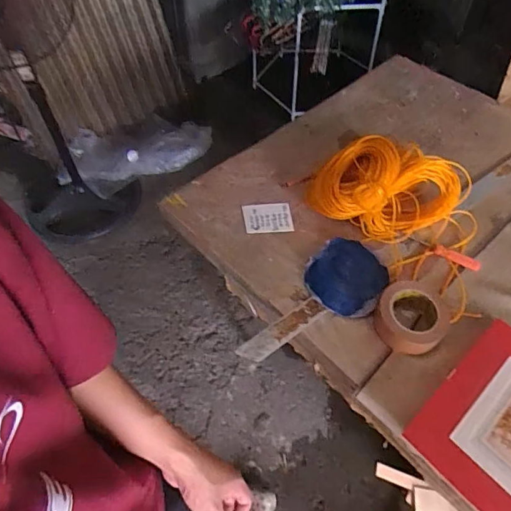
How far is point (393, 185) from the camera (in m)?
0.816
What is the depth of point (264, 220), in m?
0.884
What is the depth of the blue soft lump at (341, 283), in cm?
79.0
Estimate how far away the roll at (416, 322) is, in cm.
71.9
